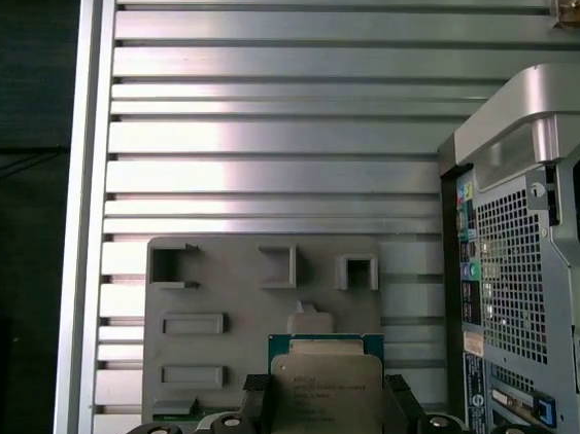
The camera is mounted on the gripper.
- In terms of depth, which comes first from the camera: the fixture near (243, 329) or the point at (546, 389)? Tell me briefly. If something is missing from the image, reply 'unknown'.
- Looks like the point at (546, 389).
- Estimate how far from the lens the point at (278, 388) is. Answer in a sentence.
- It's 0.151 m away.
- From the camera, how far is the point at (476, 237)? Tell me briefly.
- About 0.334 m from the camera.
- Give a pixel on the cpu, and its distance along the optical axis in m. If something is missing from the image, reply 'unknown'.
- (325, 400), 0.149 m
